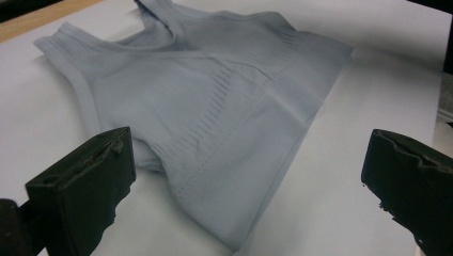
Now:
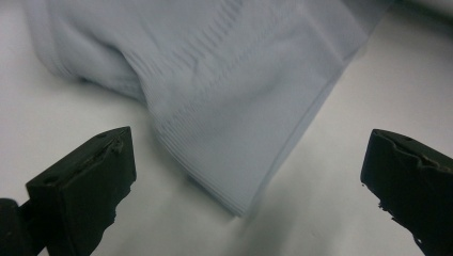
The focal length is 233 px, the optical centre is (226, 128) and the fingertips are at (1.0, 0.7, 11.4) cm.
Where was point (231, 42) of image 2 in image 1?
[220, 123]
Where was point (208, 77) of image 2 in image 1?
[207, 152]
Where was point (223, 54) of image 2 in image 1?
[216, 134]
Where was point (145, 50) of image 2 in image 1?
[163, 140]
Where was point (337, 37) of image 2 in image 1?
[298, 106]
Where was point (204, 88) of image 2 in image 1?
[204, 160]
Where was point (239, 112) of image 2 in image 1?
[231, 174]
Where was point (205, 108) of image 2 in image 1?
[207, 175]
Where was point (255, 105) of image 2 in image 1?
[242, 166]
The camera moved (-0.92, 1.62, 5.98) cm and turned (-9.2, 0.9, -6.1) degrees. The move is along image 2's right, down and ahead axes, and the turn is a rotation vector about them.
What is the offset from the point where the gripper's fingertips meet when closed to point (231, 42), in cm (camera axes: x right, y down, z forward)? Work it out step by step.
In image 1: (220, 123)
Lens distortion: small
Without the rotation = (220, 123) rotated by (9.2, -0.9, 6.1) degrees = (219, 84)
Disparity in y = 84 - 42 = 42 px
Pixels from centre = 84 - 128 = -44 px
Depth = (focal length · move down - pixels from centre · move ahead) / disparity = (233 · 1.62 - (-44) · 5.98) / 42 = (377.46 - (-263.12)) / 42 = 640.58 / 42 = 15.3 cm
Right of the camera = (x - centre x) · depth / focal length = (231 - 226) · 15.3 / 233 = 0.3 cm
Down from the camera = (y - centre y) · depth / focal length = (42 - 128) · 15.3 / 233 = -5.6 cm
From the fingertips = (right, down, depth) - fingertips = (0.3, -5.6, 15.3) - (1.0, 0.7, 11.4) = (-0.7, -6.3, 3.9) cm
Between the fingers? no
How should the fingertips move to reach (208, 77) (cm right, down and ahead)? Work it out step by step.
In image 1: (207, 152)
Lens distortion: small
Without the rotation = (207, 152) rotated by (9.2, -0.9, 6.1) degrees = (203, 112)
Disparity in y = 112 - 77 = 35 px
Pixels from centre = 112 - 128 = -16 px
Depth = (focal length · move down - pixels from centre · move ahead) / disparity = (233 · 1.62 - (-16) · 5.98) / 35 = (377.46 - (-95.68)) / 35 = 473.14 / 35 = 13.5 cm
Right of the camera = (x - centre x) · depth / focal length = (208 - 226) · 13.5 / 233 = -1.0 cm
Down from the camera = (y - centre y) · depth / focal length = (77 - 128) · 13.5 / 233 = -3.0 cm
From the fingertips = (right, down, depth) - fingertips = (-1.0, -3.0, 13.5) - (1.0, 0.7, 11.4) = (-2.0, -3.7, 2.1) cm
Between the fingers? no
